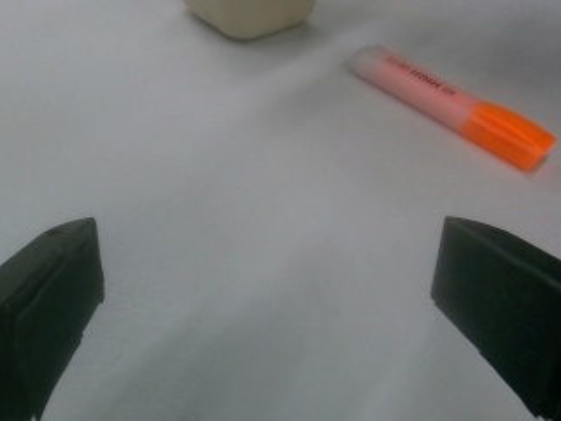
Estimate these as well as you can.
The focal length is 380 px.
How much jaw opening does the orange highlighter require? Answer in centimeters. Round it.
2 cm

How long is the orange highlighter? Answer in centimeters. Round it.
12 cm

